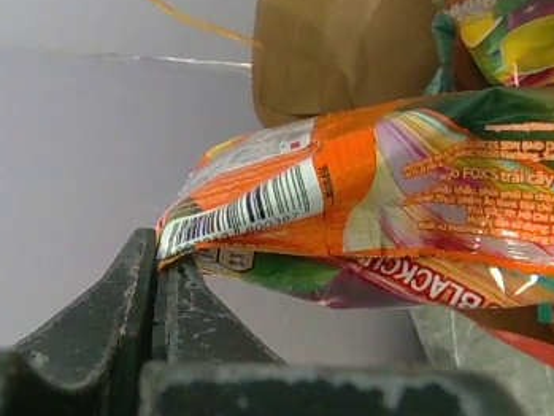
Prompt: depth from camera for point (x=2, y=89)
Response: 473 mm

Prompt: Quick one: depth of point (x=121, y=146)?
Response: 515 mm

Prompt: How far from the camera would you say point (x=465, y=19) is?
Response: 361 mm

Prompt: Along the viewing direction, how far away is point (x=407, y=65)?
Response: 409 mm

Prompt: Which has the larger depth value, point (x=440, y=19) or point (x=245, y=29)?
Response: point (x=245, y=29)

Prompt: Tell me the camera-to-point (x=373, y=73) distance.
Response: 409 mm

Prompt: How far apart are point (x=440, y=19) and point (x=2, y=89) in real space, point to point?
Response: 331 mm

